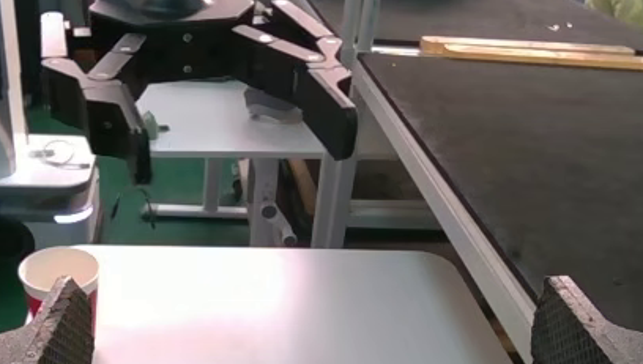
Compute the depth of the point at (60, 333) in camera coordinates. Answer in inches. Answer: 4.8 in
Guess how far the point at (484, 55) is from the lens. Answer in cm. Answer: 119.0 cm
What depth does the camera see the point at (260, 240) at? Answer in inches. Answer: 64.2 in
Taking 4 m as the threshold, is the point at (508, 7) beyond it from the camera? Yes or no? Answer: no
